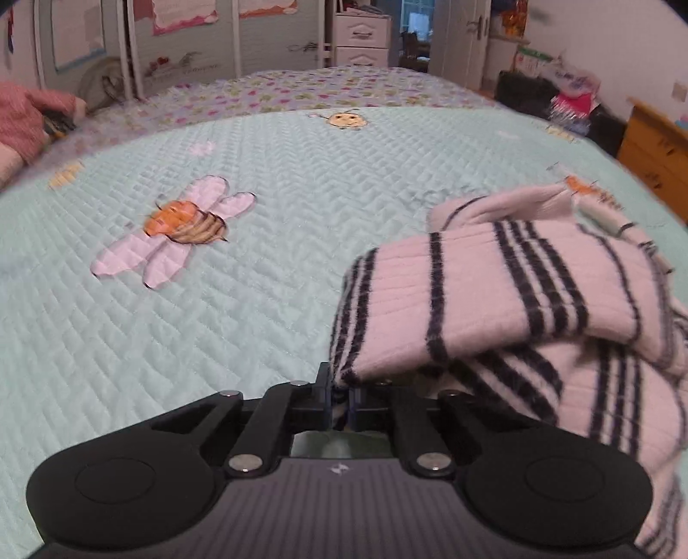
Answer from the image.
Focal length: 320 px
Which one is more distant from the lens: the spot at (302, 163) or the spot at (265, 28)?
spot at (265, 28)
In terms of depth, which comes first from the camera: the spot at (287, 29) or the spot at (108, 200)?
spot at (108, 200)
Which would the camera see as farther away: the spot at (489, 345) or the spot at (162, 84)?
spot at (162, 84)
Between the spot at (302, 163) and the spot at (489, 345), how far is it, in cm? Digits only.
34.8
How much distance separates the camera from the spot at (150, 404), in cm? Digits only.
15.5
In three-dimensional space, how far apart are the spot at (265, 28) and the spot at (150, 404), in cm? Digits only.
224.6
